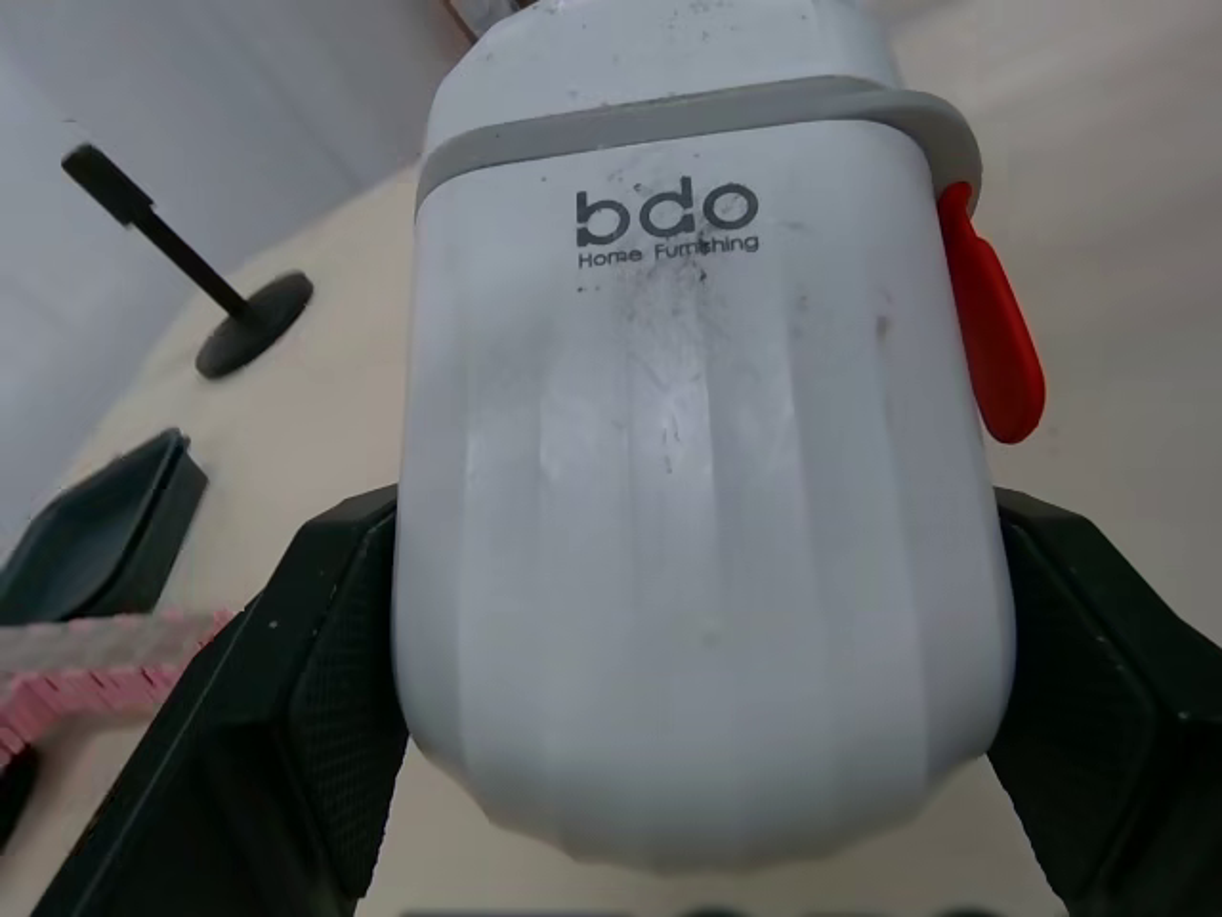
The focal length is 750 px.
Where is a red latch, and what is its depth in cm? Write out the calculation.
Pixel: (993, 325)
Endpoints: (952, 185), (1025, 439)
Span in pixels = √((1025 - 952)² + (439 - 185)²) = 264 px
Actual span ≈ 3.2 cm
Depth = focal length × actual span / span in pixels = 750 × 3.2 / 264 = 9.1 cm
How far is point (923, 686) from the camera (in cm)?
6.4
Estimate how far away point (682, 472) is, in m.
0.069
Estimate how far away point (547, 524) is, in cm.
7.0
